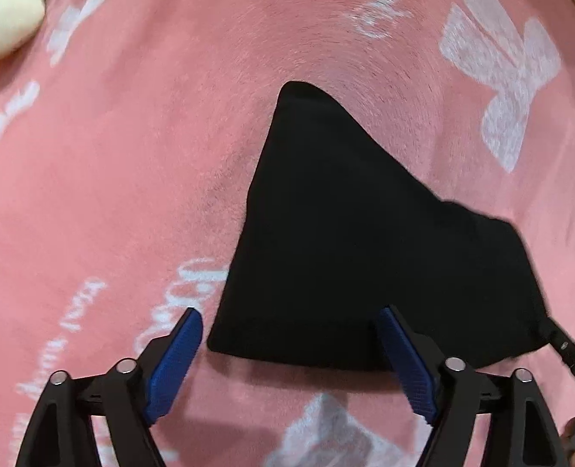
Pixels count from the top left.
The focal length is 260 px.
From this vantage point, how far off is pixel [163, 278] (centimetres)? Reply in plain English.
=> 15.5cm, roughly.
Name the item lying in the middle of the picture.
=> It is a piece of black cloth, possibly a folded garment.
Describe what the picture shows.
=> A crumpled black cloth lies on a pink blanket with white patterns, with dark gripper fingers with round bumps along their edges reaching in from the bottom.
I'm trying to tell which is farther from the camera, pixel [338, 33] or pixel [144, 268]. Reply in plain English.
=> My answer is pixel [338, 33].
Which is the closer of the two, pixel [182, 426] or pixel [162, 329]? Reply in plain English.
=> That's pixel [182, 426].
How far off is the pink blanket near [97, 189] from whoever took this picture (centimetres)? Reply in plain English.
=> Estimated at 17.4cm.
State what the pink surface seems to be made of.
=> Soft, plush fabric.
